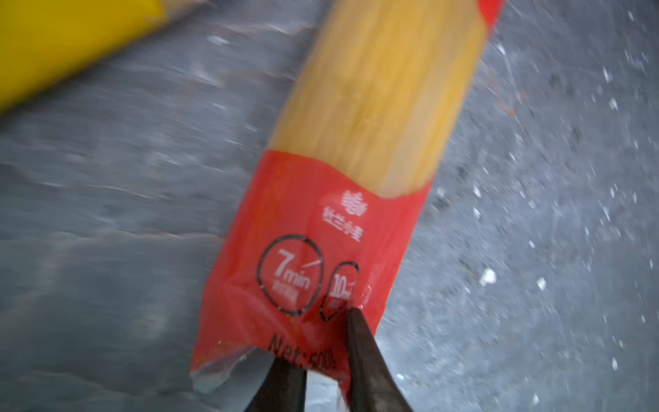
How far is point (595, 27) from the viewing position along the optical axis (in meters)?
0.195

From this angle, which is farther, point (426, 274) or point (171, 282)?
point (426, 274)

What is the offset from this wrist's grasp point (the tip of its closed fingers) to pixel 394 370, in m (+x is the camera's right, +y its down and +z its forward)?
(0.035, 0.036, 0.027)

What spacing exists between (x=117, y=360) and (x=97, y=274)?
0.030m

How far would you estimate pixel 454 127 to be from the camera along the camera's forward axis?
0.461 feet

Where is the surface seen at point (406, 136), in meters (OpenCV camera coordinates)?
(0.034, -0.025, 0.103)

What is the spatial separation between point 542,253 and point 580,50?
0.523 ft

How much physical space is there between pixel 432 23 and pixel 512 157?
0.338ft

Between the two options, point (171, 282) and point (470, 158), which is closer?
point (171, 282)

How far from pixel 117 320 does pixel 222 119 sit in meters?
0.081

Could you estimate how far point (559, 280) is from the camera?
0.169 metres

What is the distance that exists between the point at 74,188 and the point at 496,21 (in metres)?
0.243

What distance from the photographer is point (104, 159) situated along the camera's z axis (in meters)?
0.085

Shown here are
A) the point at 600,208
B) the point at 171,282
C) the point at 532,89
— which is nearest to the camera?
the point at 171,282

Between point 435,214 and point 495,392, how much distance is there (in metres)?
0.114

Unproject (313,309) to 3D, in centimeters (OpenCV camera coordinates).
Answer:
(-0.5, 3.2, 7.0)

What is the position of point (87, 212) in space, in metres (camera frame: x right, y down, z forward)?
(-0.087, 0.006, 0.083)

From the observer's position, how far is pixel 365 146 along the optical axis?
0.089m

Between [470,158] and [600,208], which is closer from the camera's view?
[470,158]

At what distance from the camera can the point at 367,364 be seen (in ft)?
0.201

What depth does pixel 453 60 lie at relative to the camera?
11.9 cm

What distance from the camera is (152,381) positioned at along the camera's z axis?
0.088m

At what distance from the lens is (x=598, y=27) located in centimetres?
19.7

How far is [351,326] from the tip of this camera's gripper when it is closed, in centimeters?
2.5

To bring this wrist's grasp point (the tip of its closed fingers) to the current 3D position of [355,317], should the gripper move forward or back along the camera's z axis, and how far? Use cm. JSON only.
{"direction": "back", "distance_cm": 1.9}

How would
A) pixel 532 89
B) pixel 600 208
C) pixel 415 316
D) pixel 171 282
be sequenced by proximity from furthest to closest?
pixel 600 208 > pixel 532 89 > pixel 415 316 > pixel 171 282

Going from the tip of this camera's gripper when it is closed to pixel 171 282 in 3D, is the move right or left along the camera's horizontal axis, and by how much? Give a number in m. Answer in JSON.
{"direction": "left", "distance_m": 0.061}
